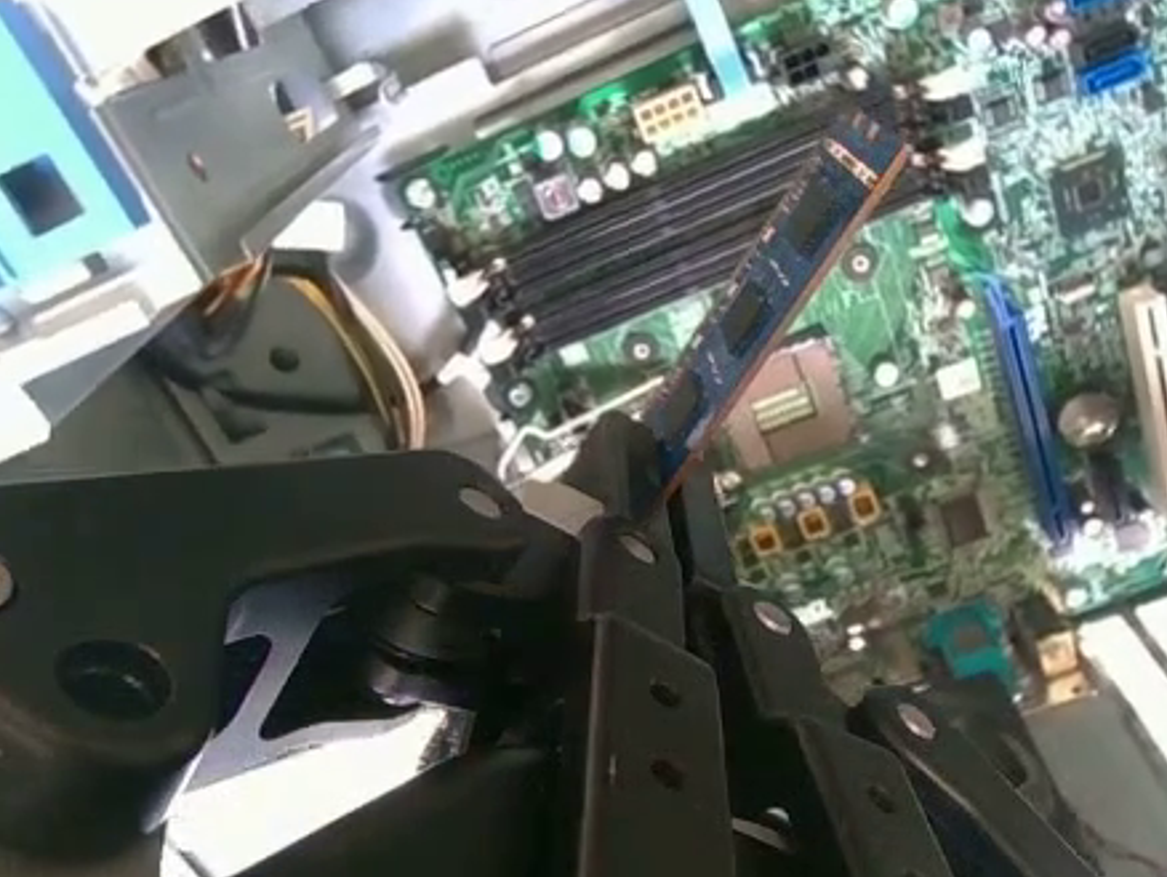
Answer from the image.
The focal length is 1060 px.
What gripper opening do I need for the square chip at 1091,187 (centimeters)? Tell me briefly. -> Somewhere near 2.2 centimeters.
Depth estimate for the square chip at 1091,187, please. Measure in centimeters. Answer in a sentence. -> The depth is 32.0 centimeters.
